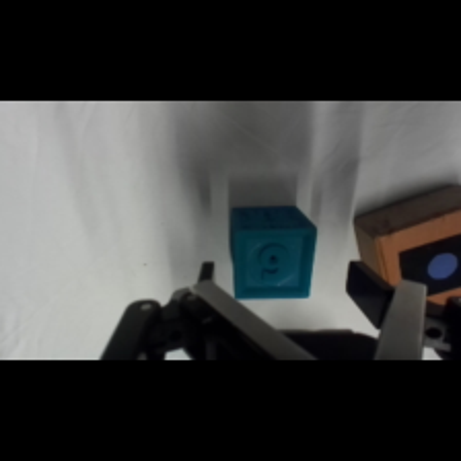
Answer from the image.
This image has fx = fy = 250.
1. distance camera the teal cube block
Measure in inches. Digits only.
6.8
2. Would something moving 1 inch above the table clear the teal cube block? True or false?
false
